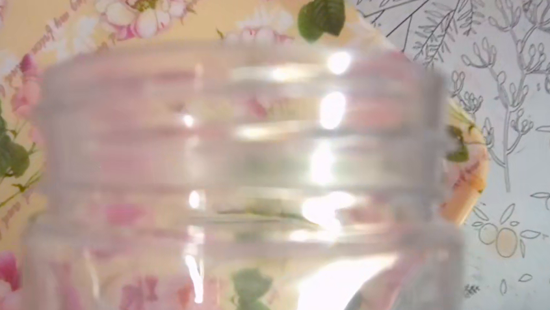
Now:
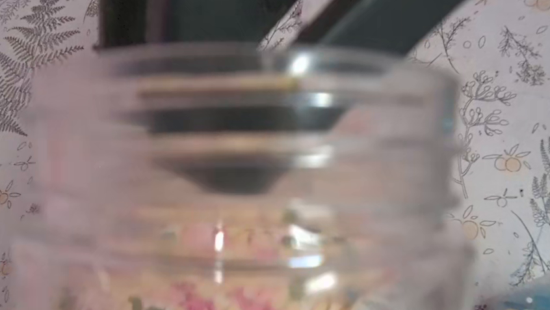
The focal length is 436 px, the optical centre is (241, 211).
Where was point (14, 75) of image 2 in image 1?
out of view
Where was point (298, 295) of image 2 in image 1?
moved
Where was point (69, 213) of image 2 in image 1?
moved
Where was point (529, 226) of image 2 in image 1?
out of view
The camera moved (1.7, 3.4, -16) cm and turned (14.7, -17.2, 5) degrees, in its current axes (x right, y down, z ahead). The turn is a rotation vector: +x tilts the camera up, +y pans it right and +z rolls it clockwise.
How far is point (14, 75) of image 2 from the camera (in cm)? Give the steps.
Same point in image 1: out of view, so can't triangulate
Depth: about 41.9 cm
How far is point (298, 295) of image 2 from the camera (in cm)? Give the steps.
Same point in image 1: it moved, so can't triangulate
Depth: about 4.5 cm
